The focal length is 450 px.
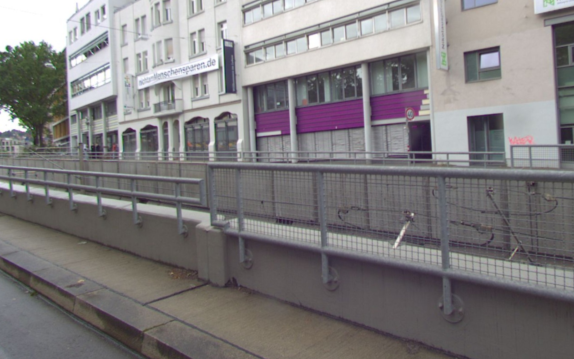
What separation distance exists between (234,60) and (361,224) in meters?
24.8

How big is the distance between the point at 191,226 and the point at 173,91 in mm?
24966

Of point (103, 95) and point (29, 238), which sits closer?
point (29, 238)

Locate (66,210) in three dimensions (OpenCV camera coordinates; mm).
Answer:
(-3360, 449, 7304)

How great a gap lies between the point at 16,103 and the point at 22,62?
20.9 ft

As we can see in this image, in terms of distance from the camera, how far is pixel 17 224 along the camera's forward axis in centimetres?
864

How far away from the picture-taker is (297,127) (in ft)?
104

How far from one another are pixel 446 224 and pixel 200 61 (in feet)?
99.7

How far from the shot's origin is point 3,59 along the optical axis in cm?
7316

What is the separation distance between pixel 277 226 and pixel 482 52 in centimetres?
1398

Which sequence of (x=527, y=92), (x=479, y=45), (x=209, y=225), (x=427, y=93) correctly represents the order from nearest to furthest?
(x=209, y=225)
(x=527, y=92)
(x=479, y=45)
(x=427, y=93)

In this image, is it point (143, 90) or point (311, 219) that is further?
point (143, 90)

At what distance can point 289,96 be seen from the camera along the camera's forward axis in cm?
3148

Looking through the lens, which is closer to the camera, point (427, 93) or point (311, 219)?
point (311, 219)

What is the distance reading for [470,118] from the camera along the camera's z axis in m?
22.7

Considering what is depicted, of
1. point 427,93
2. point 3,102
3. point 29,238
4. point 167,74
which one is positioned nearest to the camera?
point 29,238

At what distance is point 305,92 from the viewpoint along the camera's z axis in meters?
31.6

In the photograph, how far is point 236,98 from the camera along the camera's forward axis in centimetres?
3503

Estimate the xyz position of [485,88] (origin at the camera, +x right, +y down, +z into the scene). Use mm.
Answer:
(9848, -4358, 21491)

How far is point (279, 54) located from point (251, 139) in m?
7.66

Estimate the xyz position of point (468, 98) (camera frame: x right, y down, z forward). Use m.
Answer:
(9.19, -3.98, 22.14)

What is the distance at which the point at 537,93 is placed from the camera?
1991 centimetres

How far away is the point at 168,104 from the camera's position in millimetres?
42924
